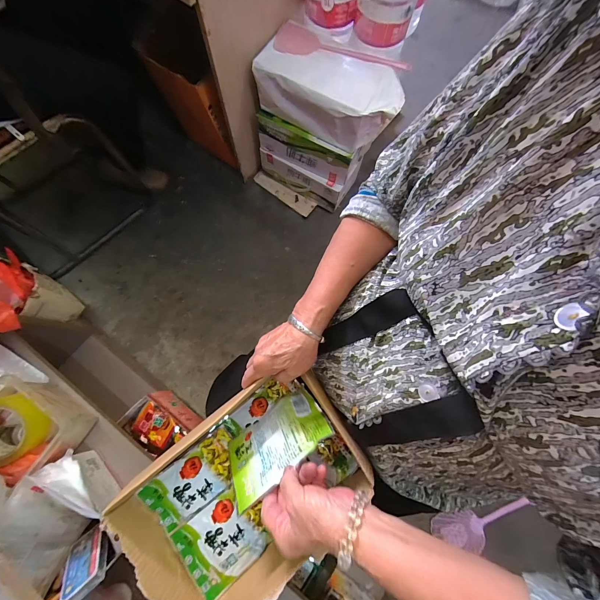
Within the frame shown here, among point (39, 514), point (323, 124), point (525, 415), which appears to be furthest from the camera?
point (323, 124)

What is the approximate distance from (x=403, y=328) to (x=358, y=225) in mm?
144

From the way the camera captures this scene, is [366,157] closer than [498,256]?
No

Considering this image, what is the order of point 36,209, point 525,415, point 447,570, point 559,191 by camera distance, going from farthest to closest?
point 36,209, point 447,570, point 525,415, point 559,191

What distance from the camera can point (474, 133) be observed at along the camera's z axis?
21.3 centimetres

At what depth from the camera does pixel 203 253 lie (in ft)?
3.761

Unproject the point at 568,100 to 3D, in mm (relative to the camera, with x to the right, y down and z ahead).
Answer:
(159, -118, 168)

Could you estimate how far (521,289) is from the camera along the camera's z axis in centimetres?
18.7

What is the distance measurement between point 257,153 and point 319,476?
3.675ft

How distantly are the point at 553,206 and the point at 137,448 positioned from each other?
2.387 ft

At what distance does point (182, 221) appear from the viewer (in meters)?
1.184

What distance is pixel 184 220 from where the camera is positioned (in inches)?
46.80

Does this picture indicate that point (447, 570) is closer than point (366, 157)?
Yes

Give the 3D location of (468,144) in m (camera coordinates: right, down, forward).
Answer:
(0.130, -0.120, 0.220)

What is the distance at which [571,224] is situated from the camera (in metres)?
0.166

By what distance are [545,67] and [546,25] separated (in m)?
0.020

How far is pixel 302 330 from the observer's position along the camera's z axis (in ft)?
1.136

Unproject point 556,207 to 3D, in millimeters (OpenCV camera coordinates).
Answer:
(157, -57, 175)

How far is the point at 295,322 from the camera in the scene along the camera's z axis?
0.355 metres

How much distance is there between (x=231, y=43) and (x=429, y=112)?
1152 mm

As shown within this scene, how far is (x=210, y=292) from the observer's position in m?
1.089

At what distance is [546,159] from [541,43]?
6.6 centimetres

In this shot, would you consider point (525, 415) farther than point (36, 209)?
No
